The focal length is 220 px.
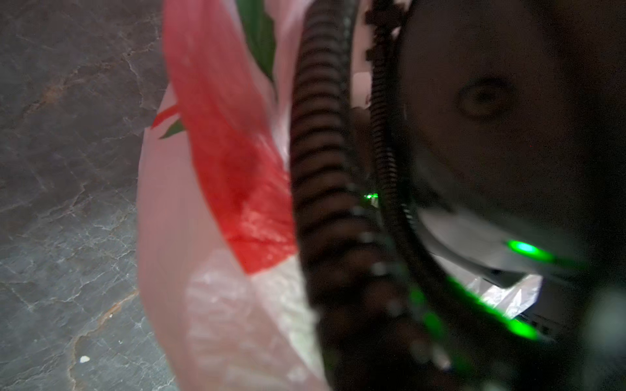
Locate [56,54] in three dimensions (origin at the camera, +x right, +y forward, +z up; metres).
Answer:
(-0.211, 0.182, 0.108)

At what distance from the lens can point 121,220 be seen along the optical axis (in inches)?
7.85

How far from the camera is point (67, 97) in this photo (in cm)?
18.5

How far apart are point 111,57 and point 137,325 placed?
0.750ft

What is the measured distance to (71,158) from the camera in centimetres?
18.7

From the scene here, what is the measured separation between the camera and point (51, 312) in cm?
18.6

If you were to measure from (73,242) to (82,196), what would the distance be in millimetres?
38

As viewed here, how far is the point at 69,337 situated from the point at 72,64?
0.22 metres

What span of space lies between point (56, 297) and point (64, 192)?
8.4 centimetres

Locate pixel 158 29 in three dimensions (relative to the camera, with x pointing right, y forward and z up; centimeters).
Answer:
(-14.1, 20.3, 14.3)

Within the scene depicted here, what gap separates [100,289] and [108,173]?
0.10 meters

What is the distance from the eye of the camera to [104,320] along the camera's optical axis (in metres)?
0.20

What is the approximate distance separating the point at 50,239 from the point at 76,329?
0.08 metres

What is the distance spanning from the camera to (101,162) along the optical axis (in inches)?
7.61

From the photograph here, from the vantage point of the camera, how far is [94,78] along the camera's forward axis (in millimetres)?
190

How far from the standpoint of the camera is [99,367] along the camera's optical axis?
19.7 centimetres

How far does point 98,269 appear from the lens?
0.640ft

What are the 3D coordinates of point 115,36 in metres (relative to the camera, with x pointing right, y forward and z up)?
(-0.173, 0.194, 0.130)
